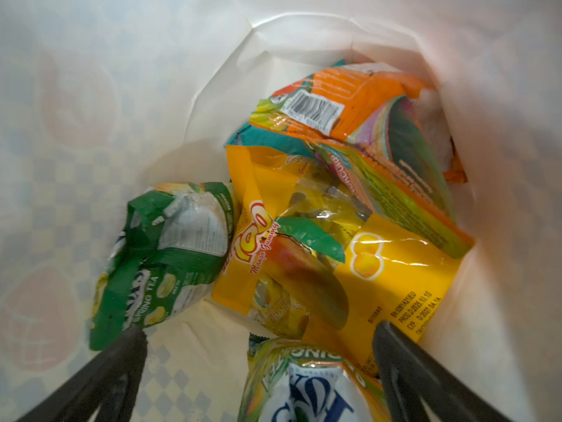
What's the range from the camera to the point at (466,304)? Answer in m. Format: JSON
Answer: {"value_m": 0.142}
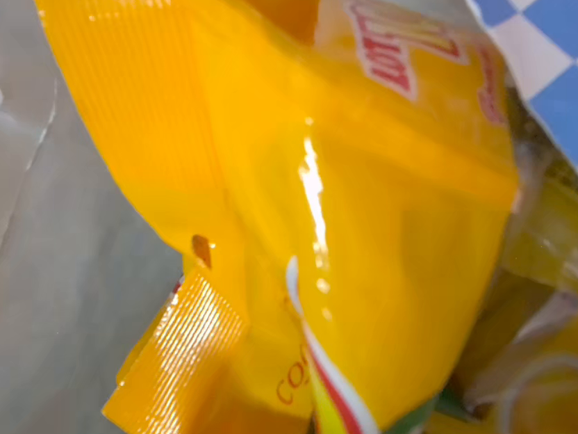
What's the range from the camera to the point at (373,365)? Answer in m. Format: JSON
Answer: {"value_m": 0.064}
